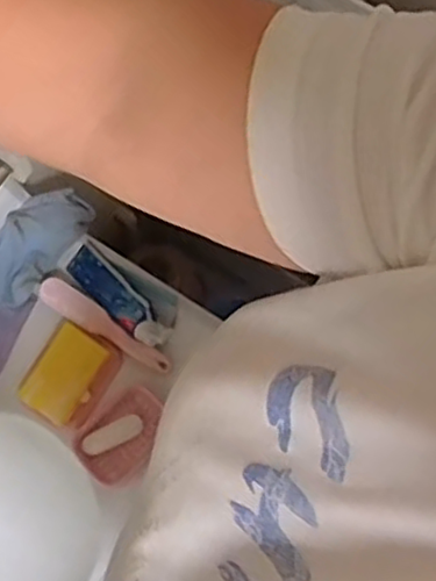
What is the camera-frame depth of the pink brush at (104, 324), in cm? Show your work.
Opposite edges: (41, 283), (168, 371)
Actual span parallel to the image plane ≈ 19.9 cm
Apparent span = √((168 − 41)² + (371 − 283)²) = 155 px
Focal length ≈ 770 px
Depth = focal length × actual span / apparent span = 770 × 19.9 / 155 = 98.9 cm
